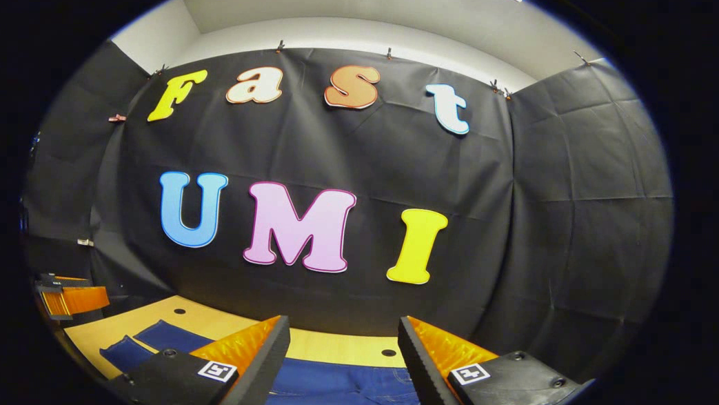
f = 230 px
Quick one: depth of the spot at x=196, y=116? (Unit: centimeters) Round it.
Approx. 64 centimeters

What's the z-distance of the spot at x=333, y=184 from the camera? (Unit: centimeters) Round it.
Approx. 70 centimeters

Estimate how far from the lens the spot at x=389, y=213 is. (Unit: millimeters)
Approx. 716 millimeters

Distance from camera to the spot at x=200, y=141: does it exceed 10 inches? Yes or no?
Yes

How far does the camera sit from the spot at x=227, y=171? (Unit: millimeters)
Approx. 665 millimeters

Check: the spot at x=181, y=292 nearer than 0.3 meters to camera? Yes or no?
No

